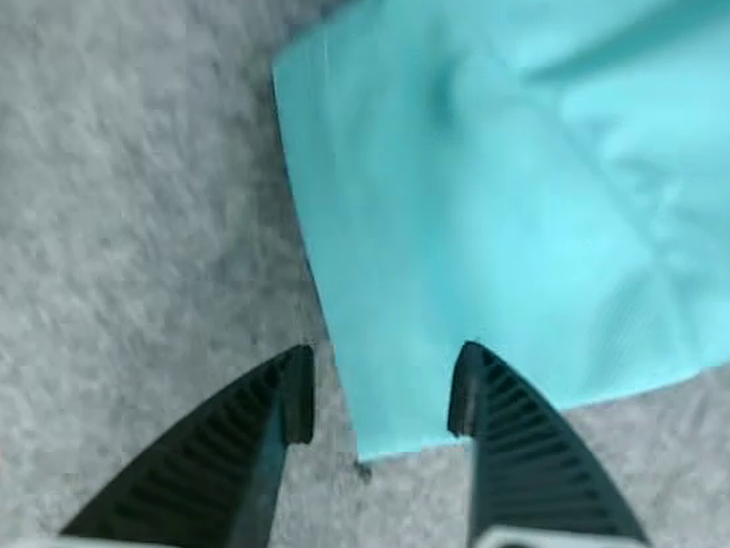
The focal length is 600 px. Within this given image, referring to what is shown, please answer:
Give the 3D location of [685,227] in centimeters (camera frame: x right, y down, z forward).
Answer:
(9.3, -1.3, 17.2)

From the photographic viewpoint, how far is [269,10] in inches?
6.91

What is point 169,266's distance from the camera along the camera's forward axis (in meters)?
0.175

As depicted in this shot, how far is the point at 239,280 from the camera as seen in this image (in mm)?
175

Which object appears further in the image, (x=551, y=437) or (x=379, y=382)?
(x=379, y=382)

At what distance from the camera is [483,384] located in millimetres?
114

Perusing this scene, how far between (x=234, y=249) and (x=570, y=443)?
0.110 metres

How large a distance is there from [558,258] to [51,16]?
0.161m

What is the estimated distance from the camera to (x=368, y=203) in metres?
0.175

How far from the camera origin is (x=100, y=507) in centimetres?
8.4

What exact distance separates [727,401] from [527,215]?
3.18 inches

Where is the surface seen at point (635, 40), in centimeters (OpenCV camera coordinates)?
(7.9, -6.8, 17.3)

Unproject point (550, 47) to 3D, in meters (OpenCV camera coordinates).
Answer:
(0.054, -0.066, 0.173)

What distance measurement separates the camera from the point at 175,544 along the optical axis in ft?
0.260

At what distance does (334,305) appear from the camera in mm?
175

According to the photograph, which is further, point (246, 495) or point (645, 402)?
point (645, 402)

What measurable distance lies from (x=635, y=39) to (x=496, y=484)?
143 mm

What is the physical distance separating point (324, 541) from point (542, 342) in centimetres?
8.4

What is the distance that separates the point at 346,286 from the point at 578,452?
9.1 centimetres

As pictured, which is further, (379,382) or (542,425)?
(379,382)

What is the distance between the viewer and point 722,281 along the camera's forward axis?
6.75 inches
